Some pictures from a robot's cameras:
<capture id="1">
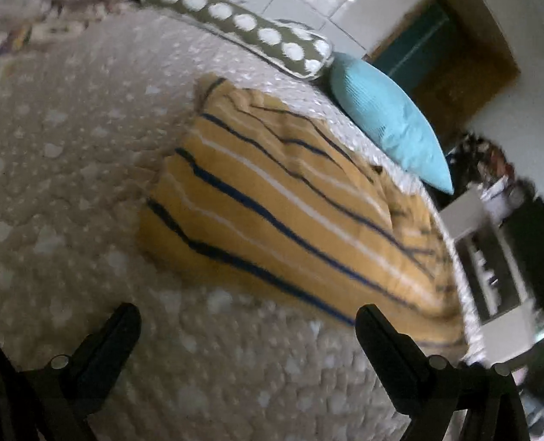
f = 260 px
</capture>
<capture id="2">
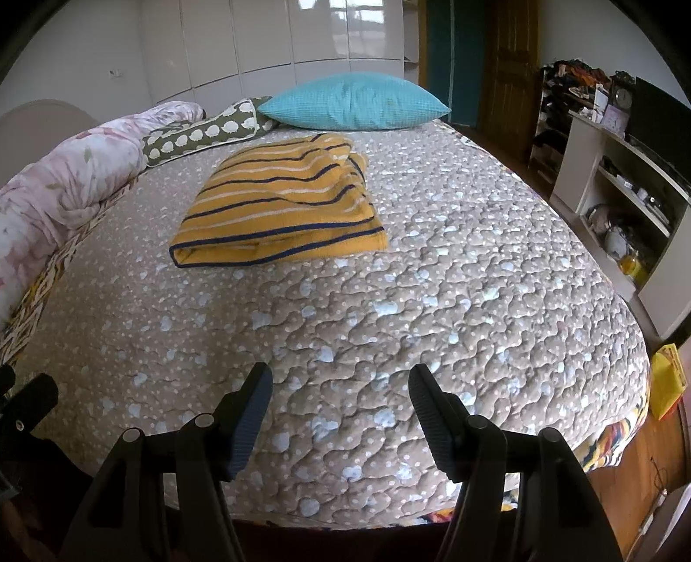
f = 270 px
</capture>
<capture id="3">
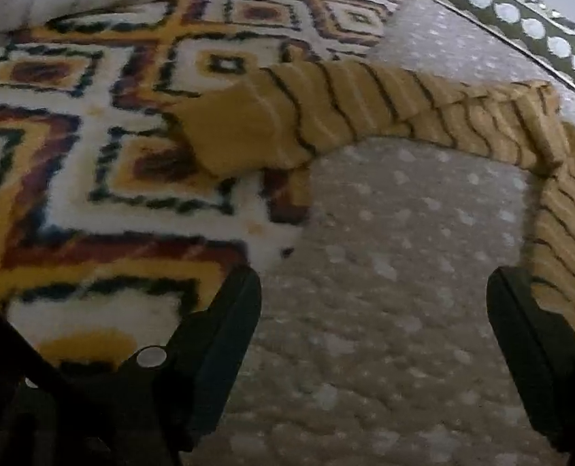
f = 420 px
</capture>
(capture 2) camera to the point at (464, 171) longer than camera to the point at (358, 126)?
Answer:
no
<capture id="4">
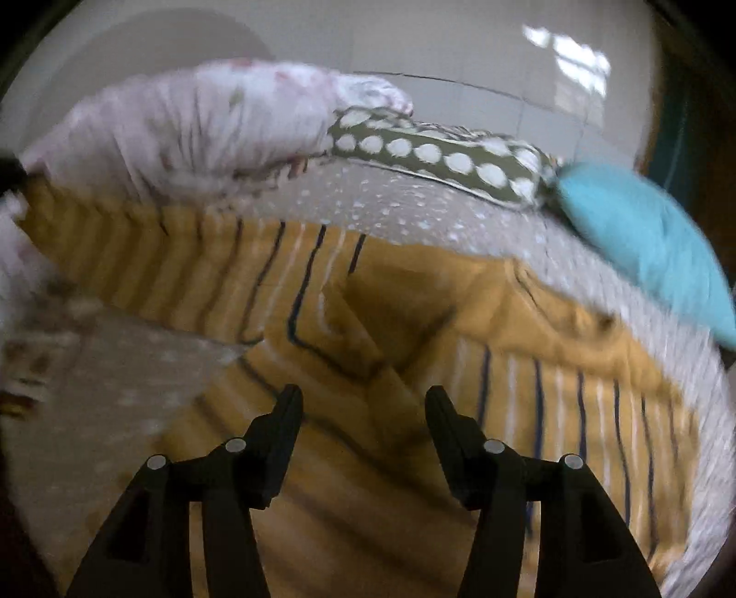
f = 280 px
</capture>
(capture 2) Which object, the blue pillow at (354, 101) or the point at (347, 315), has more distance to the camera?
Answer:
the blue pillow at (354, 101)
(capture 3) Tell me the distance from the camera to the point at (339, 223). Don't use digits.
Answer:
twenty-three centimetres
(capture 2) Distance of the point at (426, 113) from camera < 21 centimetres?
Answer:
no
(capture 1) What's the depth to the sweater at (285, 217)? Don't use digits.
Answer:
sixteen centimetres
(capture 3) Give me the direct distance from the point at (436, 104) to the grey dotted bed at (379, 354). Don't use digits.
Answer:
twenty-two centimetres
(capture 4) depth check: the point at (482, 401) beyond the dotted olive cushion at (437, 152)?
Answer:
no
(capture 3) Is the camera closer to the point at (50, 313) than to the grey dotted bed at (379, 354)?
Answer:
yes
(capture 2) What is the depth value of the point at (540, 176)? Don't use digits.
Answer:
one hundred sixty-two centimetres
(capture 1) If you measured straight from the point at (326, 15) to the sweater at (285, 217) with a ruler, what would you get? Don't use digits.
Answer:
two hundred six centimetres
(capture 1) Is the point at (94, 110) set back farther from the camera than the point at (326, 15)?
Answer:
no
